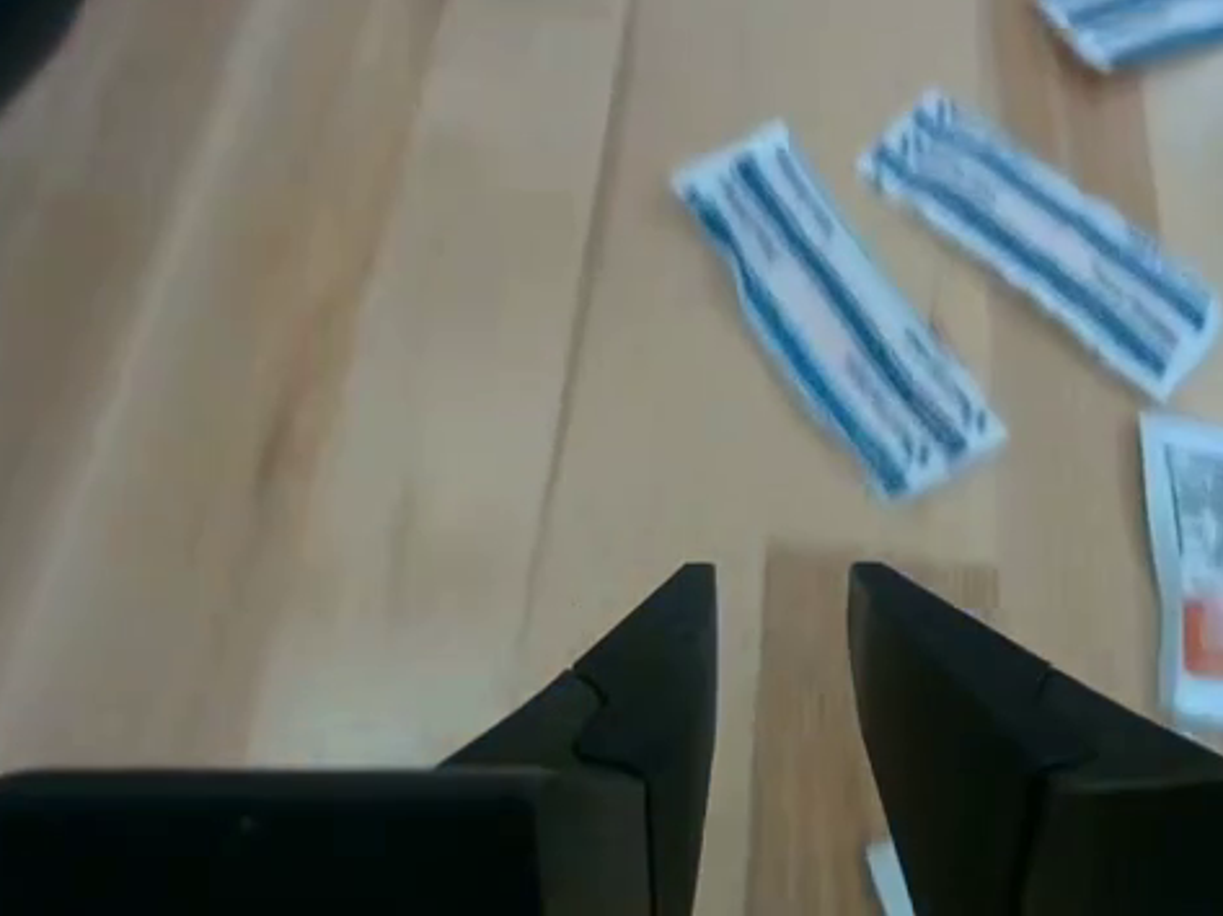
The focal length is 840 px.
Prompt: Nudging the narrow white-and-blue packet @ (945, 164) so it sits further from the image's vertical centre line means moving it which way, right or left? Answer in JSON.
Response: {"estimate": "right"}

Prompt: Hit the narrow white-and-blue packet @ (945, 164) sideways toward the farthest side edge of the frame. Which way is that, right or left? Answer in JSON.
Response: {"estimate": "left"}

